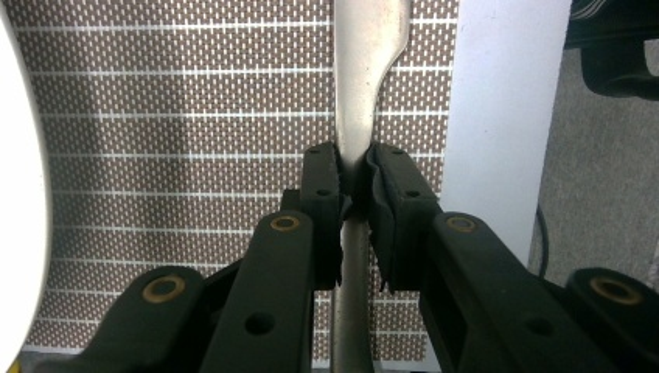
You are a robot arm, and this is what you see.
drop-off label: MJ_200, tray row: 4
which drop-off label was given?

MJ_200

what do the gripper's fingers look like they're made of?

They look like black plastic, maybe with softer rubbery tips.

Assess if the metal knife at (366, 70) is at a larger distance from the camera than the striped placemat at (179, 156). Return a boolean.

false

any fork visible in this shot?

No, no fork in view.

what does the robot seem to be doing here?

It seems to be picking up or setting down a table knife on a placemat.

